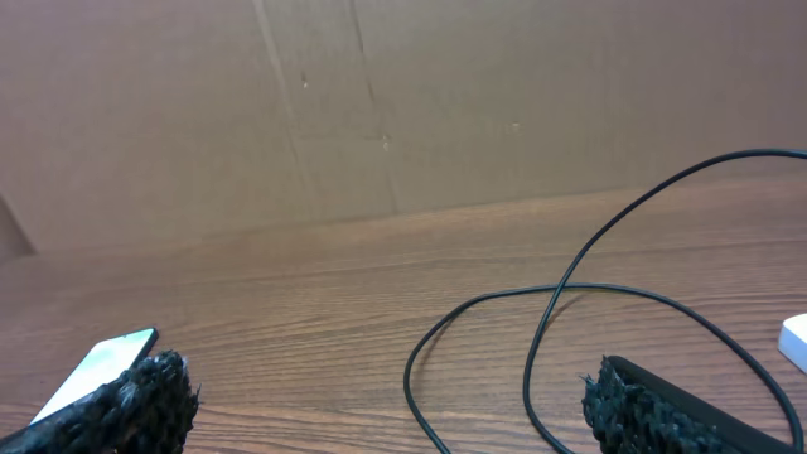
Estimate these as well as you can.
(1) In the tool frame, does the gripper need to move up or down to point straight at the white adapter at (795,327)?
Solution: down
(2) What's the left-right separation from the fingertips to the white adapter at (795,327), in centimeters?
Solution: right: 27.1 centimeters
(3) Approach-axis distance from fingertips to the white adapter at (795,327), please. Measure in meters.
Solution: 0.156 meters
